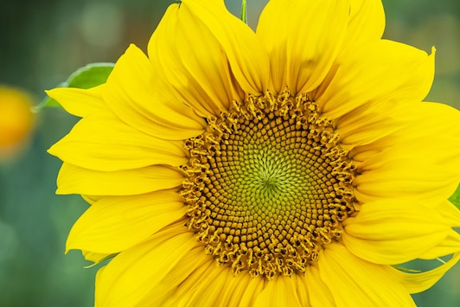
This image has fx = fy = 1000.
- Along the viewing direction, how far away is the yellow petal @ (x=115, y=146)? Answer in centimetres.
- I'd say 37.0 cm.
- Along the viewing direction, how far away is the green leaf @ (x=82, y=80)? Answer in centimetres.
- I'd say 38.7 cm.
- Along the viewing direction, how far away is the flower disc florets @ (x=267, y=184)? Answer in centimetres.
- I'd say 39.4 cm.
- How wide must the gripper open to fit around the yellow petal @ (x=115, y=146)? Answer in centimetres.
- Looks like 1.9 cm.
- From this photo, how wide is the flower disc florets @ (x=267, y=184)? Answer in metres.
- Just about 0.069 m.
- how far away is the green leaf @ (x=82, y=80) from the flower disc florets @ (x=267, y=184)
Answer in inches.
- Estimated: 3.2 in.
